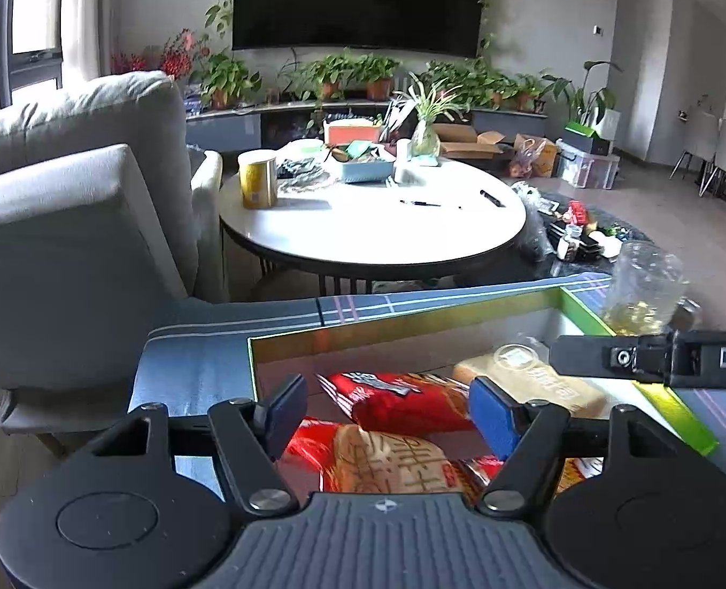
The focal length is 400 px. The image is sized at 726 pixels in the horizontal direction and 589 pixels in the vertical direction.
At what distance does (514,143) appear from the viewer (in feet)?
8.169

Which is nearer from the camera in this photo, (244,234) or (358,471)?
(358,471)

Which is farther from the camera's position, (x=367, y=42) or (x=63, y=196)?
(x=367, y=42)

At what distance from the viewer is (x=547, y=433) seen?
81mm

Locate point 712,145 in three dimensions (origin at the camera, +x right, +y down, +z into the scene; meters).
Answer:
(3.445, -1.484, 2.614)

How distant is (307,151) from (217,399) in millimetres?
893

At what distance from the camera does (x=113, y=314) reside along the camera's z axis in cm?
44.8

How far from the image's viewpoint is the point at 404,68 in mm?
2250

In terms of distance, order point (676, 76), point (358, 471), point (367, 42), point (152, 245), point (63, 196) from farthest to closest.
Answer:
point (676, 76), point (367, 42), point (152, 245), point (63, 196), point (358, 471)

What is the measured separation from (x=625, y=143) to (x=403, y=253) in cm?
412.4

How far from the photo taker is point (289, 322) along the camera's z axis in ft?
1.264

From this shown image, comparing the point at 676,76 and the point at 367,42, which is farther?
the point at 676,76

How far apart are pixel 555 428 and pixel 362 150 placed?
1043mm

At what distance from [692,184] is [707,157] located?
50.3cm

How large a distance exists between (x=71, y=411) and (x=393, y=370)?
0.709 metres

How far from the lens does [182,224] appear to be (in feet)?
1.698

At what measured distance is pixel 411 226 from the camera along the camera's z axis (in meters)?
0.791

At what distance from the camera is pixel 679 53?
2.535m

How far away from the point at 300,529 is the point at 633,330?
393 millimetres

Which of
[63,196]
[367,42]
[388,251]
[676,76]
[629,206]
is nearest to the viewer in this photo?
[63,196]

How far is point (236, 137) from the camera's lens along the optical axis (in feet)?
6.622

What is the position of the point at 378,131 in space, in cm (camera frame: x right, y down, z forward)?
(4.4, -49.7, 115.3)

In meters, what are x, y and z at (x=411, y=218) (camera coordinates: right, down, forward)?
(0.100, -0.160, 0.823)
